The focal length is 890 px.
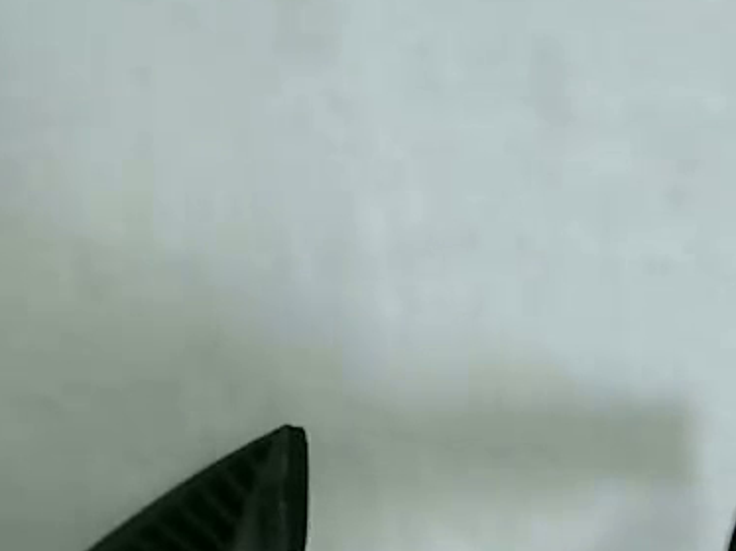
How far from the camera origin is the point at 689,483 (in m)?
0.136

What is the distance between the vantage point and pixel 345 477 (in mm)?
133

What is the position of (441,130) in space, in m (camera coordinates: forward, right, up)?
(0.125, 0.010, 0.020)

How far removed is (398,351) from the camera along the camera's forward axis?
13.0cm

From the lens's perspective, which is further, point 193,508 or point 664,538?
point 664,538

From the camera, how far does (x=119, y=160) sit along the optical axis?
12.4cm

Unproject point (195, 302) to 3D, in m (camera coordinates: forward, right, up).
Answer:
(0.127, -0.025, -0.004)

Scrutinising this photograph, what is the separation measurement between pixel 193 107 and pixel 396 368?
4.7 cm

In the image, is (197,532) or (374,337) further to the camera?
(374,337)

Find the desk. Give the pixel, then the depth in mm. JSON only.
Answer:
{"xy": [304, 113], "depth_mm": 124}

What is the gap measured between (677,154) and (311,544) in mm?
78

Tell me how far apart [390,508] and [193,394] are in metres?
0.035

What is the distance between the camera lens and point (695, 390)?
0.437 feet

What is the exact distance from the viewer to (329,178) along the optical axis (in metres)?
0.125

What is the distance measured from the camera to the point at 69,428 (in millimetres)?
130

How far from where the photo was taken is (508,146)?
126 mm

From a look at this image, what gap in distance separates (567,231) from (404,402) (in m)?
0.034
